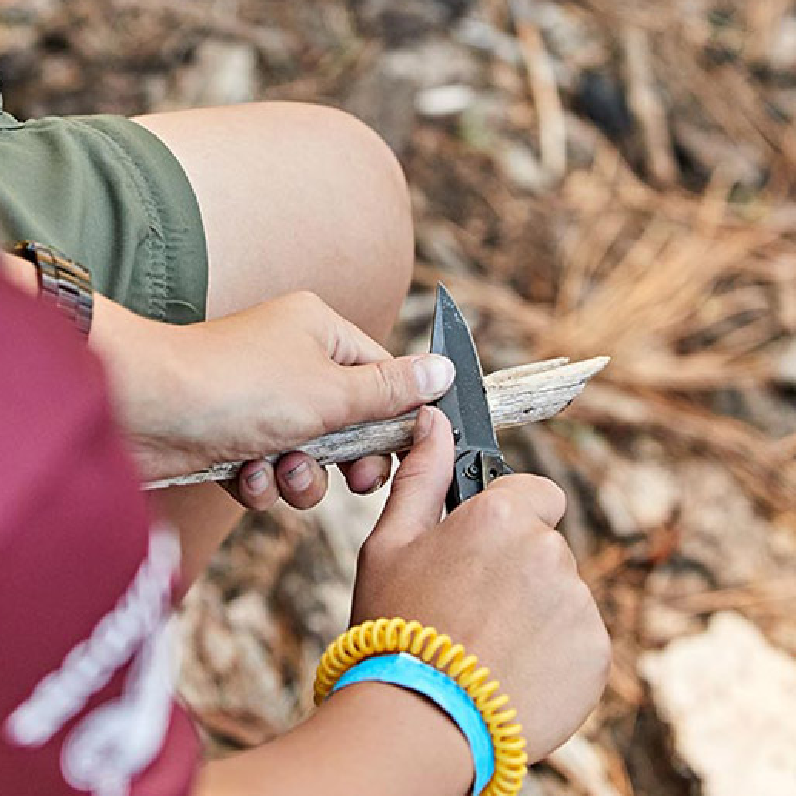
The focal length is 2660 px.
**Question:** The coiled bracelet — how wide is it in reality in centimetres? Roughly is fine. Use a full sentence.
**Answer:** A grasp on the coiled bracelet requires a jaw opening of about 7 cm.

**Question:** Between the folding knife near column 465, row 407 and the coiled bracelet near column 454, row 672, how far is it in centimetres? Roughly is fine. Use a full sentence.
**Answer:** The vector from the coiled bracelet near column 454, row 672 to the folding knife near column 465, row 407 has a length of 13 cm.

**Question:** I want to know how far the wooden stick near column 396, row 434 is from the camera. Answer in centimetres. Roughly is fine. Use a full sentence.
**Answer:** The depth of the wooden stick near column 396, row 434 is 98 cm.

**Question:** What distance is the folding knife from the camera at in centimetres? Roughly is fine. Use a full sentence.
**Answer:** The distance from the camera to the folding knife is 98 cm.

